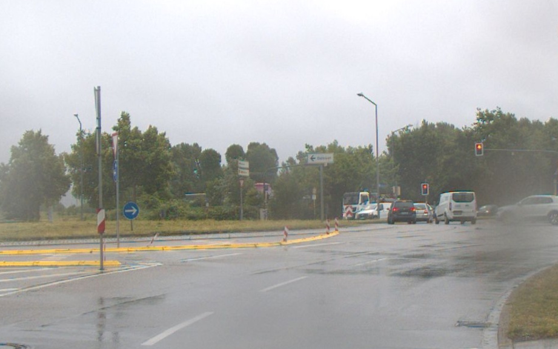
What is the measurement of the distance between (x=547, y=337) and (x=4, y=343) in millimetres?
5834

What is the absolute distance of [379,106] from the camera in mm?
45376

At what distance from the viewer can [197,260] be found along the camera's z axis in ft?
76.0

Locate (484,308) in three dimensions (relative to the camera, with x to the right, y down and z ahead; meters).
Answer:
(2.96, 1.84, 14.07)

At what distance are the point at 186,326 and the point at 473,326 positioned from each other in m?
3.54

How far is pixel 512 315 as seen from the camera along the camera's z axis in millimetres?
11699

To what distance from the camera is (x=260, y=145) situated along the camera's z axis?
4558cm

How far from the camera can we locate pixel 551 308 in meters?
12.6

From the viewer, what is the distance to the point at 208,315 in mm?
12800

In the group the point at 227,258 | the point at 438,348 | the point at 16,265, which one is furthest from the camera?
the point at 227,258

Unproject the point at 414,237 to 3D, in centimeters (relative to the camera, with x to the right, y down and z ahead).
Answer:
(465, 206, 3349)

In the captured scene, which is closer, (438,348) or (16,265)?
(438,348)

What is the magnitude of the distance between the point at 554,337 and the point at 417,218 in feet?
213

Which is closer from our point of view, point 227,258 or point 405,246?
point 227,258

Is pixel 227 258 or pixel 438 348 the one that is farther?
pixel 227 258

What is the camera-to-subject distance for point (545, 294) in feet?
46.2

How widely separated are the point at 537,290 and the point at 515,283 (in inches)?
94.0

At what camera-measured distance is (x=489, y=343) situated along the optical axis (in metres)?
10.6

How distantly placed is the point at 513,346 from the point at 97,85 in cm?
1254

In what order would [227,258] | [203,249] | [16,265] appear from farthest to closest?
1. [203,249]
2. [227,258]
3. [16,265]

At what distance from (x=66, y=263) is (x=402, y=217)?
49808 mm

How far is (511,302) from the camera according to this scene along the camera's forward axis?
13289 millimetres

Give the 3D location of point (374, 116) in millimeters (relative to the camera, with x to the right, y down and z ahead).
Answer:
(4457, -2589, 45603)
